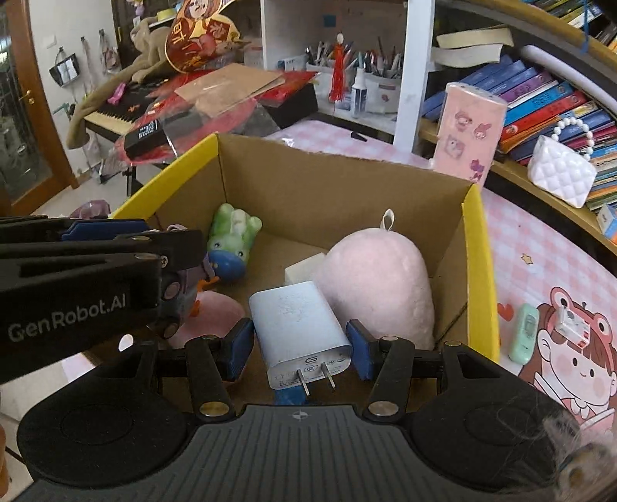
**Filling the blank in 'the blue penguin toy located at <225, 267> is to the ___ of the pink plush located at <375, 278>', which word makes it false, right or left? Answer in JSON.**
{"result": "right"}

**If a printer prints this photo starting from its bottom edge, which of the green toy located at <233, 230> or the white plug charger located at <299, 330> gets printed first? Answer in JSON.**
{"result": "the white plug charger"}

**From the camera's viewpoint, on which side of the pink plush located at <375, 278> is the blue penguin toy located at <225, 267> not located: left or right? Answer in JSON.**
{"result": "right"}

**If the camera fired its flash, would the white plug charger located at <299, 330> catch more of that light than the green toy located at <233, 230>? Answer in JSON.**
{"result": "yes"}

